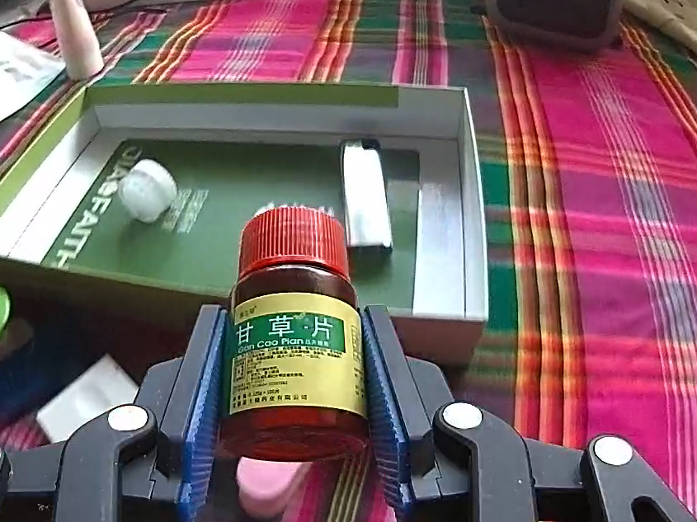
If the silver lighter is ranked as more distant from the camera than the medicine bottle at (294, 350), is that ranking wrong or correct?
correct

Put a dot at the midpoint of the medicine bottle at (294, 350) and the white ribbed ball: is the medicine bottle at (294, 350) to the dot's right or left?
right

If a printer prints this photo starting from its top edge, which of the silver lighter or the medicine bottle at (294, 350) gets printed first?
the silver lighter

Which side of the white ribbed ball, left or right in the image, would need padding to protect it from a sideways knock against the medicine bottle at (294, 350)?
right

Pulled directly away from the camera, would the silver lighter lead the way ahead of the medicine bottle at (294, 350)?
yes

